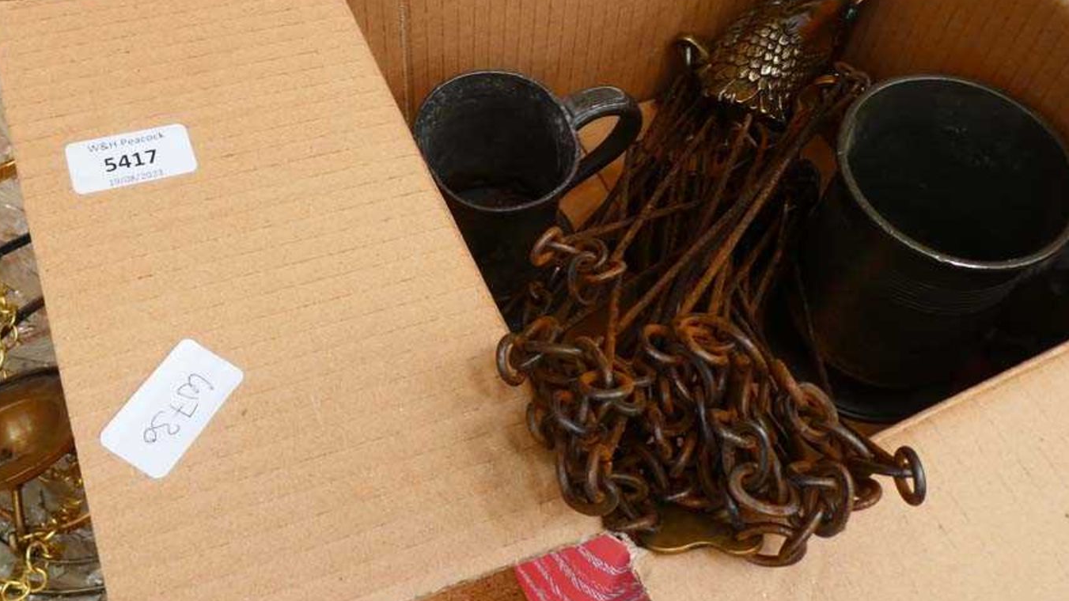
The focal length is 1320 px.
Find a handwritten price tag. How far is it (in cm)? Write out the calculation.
Location: (172, 408)
Edges: (124, 459), (218, 358)
Size in the image = sqrt((218 - 124)^2 + (459 - 358)^2) = 138 px
True size: about 5.7 cm
Distance = focal length * true size / size in the image = 1320 * 5.7 / 138 = 54.5 cm
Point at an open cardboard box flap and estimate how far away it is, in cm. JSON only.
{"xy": [271, 299], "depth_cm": 57.2}
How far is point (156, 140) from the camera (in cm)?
60.6
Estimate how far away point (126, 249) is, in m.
0.58
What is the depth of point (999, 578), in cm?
53.9
